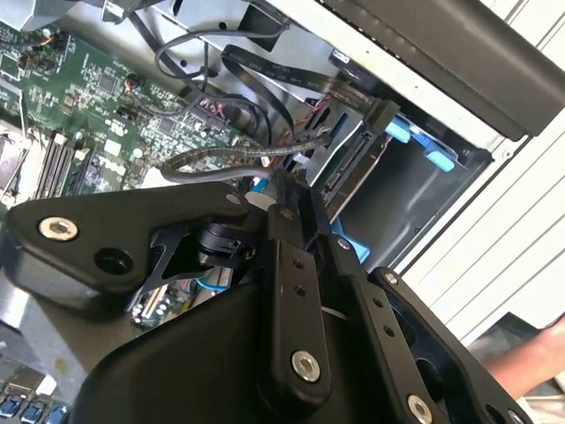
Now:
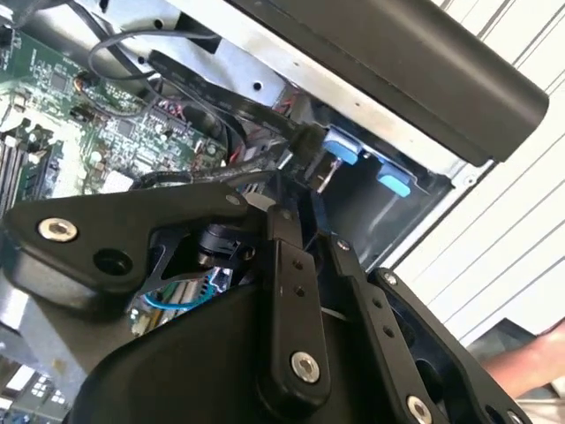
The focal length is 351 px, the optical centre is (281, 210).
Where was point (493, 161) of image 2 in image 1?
[527, 136]
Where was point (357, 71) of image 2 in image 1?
[418, 58]
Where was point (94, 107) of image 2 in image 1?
[139, 106]
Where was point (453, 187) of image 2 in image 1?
[493, 160]
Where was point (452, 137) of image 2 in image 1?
[494, 115]
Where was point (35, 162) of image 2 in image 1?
[81, 158]
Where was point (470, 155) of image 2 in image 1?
[508, 131]
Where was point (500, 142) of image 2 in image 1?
[535, 118]
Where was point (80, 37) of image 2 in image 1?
[130, 43]
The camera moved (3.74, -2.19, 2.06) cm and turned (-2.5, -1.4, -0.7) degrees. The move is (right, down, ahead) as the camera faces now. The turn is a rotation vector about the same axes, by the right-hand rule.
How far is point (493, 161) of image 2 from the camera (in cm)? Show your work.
Same point in image 1: (527, 136)
Lens distortion: small
Without the rotation = (527, 136) rotated by (2.5, 1.4, 0.7) degrees = (544, 122)
Parallax in x = 544 - 493 = 51 px
Pixels from centre = 544 - 281 = 263 px
Depth = (focal length * move right - pixels from centre * move ahead) / parallax = (351 * 3.74 - 263 * 2.06) / 51 = (1312.74 - 541.78) / 51 = 770.96 / 51 = 15.1 cm
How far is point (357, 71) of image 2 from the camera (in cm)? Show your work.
Same point in image 1: (418, 58)
Lens distortion: small
Without the rotation = (418, 58) rotated by (2.5, 1.4, 0.7) degrees = (433, 40)
Parallax in x = 433 - 357 = 76 px
Pixels from centre = 433 - 281 = 152 px
Depth = (focal length * move right - pixels from centre * move ahead) / parallax = (351 * 3.74 - 152 * 2.06) / 76 = (1312.74 - 313.12) / 76 = 999.62 / 76 = 13.2 cm
